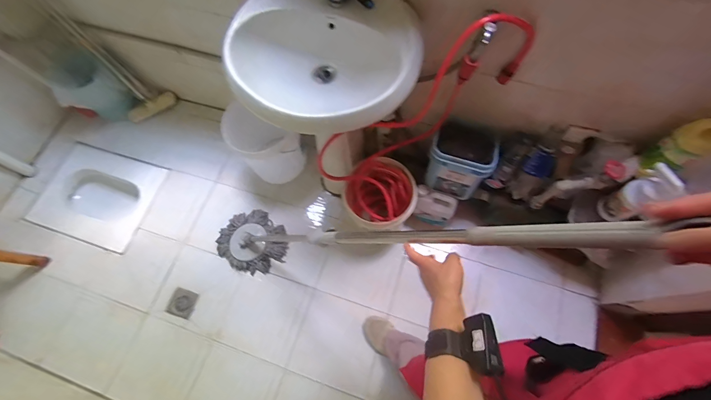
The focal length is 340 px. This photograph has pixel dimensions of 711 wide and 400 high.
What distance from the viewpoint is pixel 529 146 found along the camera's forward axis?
1.051 metres

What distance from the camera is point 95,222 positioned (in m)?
1.439

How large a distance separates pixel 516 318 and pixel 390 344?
446mm

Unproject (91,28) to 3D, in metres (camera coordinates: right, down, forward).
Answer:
(-1.041, -0.678, 1.333)

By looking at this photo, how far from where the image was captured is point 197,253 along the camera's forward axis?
52.96 inches

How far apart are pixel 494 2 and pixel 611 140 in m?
0.553

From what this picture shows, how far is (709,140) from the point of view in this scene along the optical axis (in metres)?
0.811

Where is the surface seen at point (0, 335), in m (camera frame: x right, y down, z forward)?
(-1.290, 0.492, 1.226)

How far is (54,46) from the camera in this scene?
135.2 centimetres

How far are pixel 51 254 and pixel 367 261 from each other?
1.272 m

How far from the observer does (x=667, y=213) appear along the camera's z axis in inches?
13.79

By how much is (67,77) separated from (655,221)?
6.063 feet

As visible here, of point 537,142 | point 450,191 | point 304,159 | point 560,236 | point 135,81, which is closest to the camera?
point 560,236

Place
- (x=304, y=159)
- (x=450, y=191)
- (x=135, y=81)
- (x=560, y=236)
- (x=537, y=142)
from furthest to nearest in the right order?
(x=135, y=81), (x=304, y=159), (x=450, y=191), (x=537, y=142), (x=560, y=236)

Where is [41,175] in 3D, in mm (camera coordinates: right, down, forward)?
(-1402, -108, 1508)

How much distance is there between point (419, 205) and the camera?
4.035 ft

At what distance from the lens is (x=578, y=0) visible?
70.4 centimetres

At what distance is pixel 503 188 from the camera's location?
45.80 inches

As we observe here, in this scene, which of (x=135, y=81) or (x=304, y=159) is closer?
(x=304, y=159)

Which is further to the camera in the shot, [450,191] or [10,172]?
[10,172]

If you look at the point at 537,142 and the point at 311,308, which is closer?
the point at 537,142

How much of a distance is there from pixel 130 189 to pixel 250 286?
73.6cm

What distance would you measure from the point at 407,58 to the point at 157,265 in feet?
3.990
